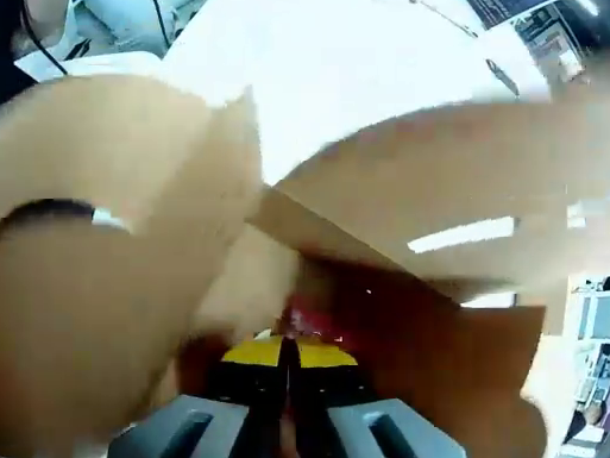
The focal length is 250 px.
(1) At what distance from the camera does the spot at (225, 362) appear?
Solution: 8.2 cm.
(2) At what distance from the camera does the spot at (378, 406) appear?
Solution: 5.5 cm.
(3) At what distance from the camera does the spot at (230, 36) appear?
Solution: 16.6 cm.
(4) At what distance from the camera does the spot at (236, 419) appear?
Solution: 4.9 cm.
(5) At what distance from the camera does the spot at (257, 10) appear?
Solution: 17.7 cm.
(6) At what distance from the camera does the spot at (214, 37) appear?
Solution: 16.2 cm.
